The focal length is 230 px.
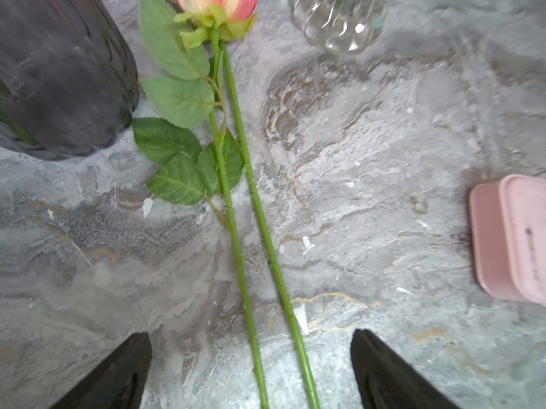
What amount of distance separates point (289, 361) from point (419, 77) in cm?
25.7

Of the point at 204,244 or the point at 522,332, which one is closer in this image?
the point at 204,244

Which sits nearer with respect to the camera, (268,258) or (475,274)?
(268,258)

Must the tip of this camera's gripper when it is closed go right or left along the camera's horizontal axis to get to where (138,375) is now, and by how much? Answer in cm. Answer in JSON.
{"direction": "left", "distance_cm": 4.0}

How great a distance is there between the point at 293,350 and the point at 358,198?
116 mm

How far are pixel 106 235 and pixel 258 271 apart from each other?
4.16 inches

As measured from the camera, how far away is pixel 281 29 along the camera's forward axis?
0.211 meters

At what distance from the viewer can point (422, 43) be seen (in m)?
0.243

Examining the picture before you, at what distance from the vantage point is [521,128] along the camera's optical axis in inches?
9.71

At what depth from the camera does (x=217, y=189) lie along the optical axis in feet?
0.529

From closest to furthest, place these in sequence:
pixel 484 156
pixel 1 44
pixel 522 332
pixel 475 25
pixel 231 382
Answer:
pixel 1 44 → pixel 231 382 → pixel 522 332 → pixel 484 156 → pixel 475 25

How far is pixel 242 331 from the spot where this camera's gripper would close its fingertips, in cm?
6.4

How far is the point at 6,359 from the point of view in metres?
0.118

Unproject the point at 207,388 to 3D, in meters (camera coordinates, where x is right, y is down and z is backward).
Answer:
(-0.041, 0.109, -0.139)

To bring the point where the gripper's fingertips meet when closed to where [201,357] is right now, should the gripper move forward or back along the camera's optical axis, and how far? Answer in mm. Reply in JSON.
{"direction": "forward", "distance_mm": 48}

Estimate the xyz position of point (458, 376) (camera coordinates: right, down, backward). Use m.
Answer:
(0.134, 0.117, -0.178)

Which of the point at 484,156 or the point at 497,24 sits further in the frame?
the point at 497,24

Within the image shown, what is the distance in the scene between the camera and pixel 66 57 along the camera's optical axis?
10.1cm

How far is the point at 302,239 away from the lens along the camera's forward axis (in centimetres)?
17.4

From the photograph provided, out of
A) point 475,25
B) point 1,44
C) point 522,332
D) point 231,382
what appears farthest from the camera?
point 475,25

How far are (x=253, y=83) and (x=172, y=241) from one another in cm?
13.6

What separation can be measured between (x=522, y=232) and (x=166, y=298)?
9.89 inches

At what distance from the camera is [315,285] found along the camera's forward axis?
0.553ft

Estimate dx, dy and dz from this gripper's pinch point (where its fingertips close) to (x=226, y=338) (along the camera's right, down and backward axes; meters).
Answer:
(-0.022, 0.031, -0.053)

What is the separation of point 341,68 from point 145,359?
243 mm

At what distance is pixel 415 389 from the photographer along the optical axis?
0.066m

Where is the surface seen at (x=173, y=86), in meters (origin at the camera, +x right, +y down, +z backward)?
(-0.069, -0.076, -0.154)
